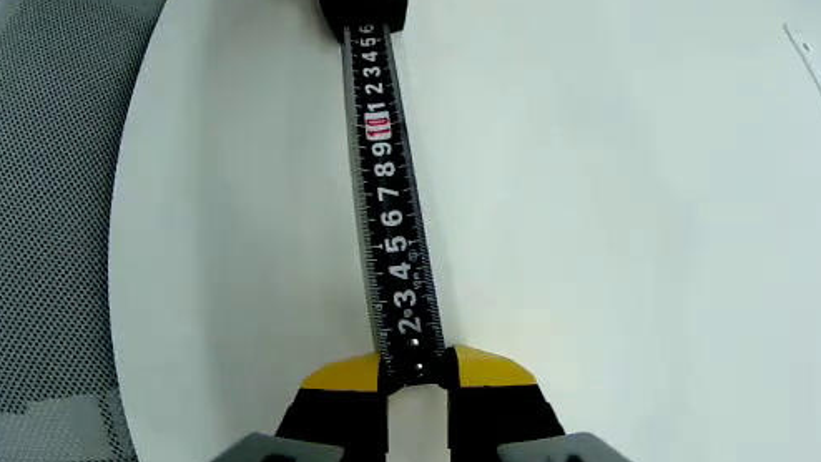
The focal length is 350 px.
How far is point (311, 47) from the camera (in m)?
0.177
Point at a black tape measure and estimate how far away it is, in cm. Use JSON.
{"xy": [401, 285], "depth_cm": 12.4}
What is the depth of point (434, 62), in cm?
16.7
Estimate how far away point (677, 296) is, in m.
0.123
